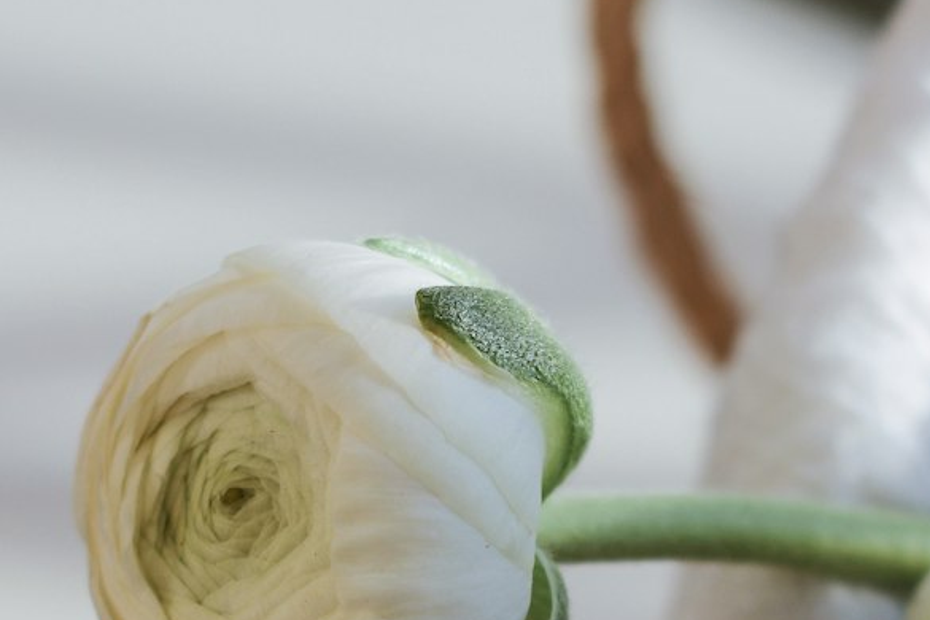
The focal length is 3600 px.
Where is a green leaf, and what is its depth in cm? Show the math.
Position in the image: (519, 361)
Opposite edges: (452, 283), (587, 442)
Span in the image = √((587 − 452)² + (442 − 283)²) = 209 px
Actual span ≈ 1.5 cm
Distance from the camera = focal length × actual span ÷ span in the image = 3600 × 1.5 ÷ 209 = 25.8 cm
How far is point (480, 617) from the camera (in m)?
0.252
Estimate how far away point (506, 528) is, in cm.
25.3
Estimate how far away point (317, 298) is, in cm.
25.2
